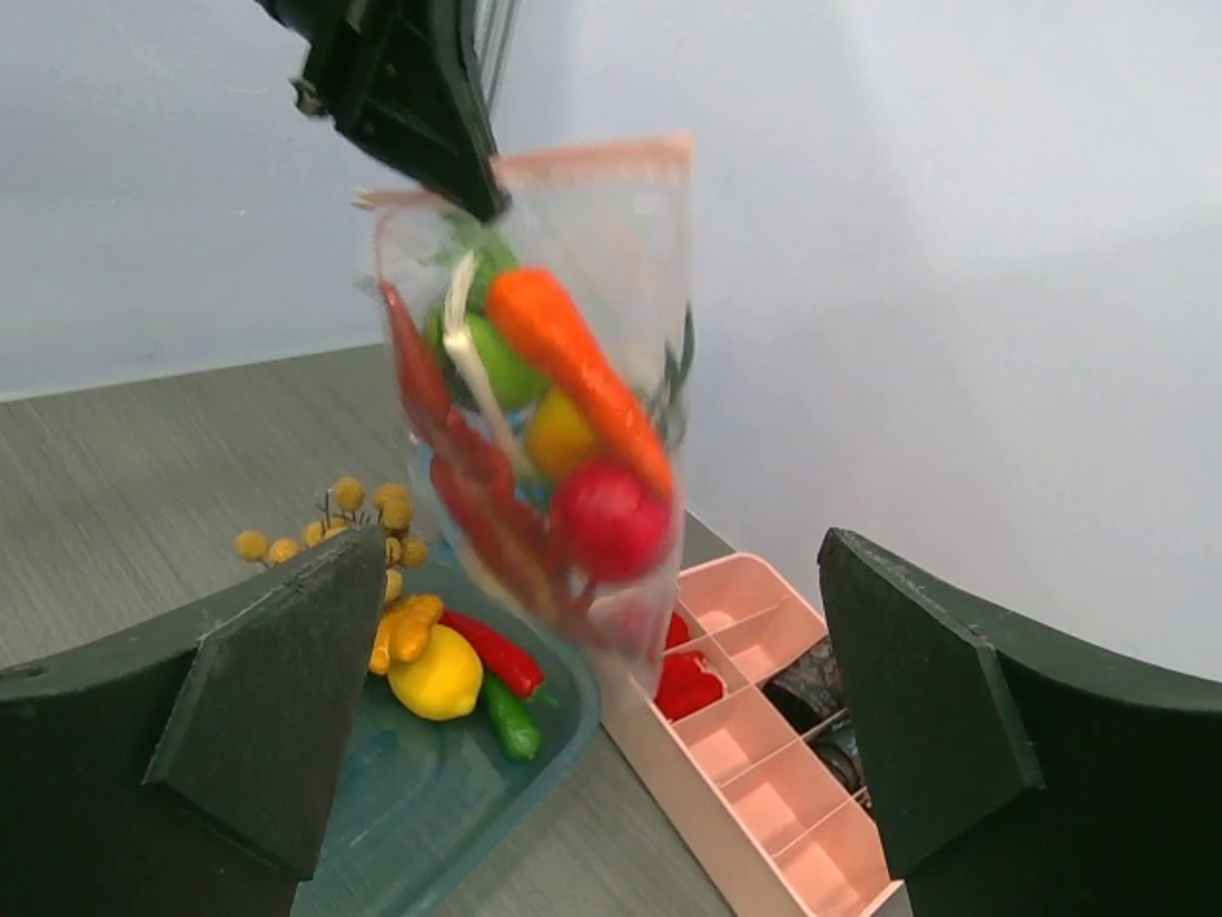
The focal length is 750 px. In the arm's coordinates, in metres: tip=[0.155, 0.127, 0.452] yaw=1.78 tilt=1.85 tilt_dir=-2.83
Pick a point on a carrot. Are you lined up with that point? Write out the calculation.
Carrot: pixel (531, 310)
Spot straight below the gripper: below the image
Gap right in the image ≈ -0.023 m
Gap up in the image ≈ 0.235 m
Image right, in the arm's axes = (cos(yaw), sin(yaw)) = (cos(1.78), sin(1.78)) = (-0.208, 0.978)
Image up, in the arm's axes = (-sin(yaw), cos(yaw)) = (-0.978, -0.208)
Move = gap right × image right + gap up × image up = -0.023 × (-0.208, 0.978) + 0.235 × (-0.978, -0.208) = (-0.225, -0.071) m
Goal = tip + move = (0.155, 0.127) + (-0.225, -0.071) = (-0.070, 0.056) m
Length of the move = √((-0.225)² + (-0.071)²) = 0.236 m
Lined up (within 0.02 m)? 0.236 ≥ 0.02, so no
